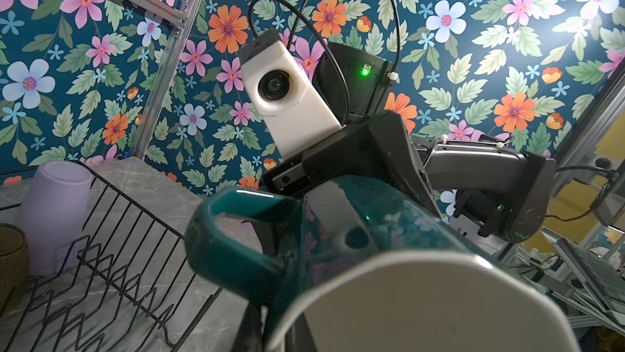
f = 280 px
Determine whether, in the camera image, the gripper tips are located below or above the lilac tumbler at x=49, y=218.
below
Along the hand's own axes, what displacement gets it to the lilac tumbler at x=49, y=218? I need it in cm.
left: 28.8, down: 13.8, forward: 23.1
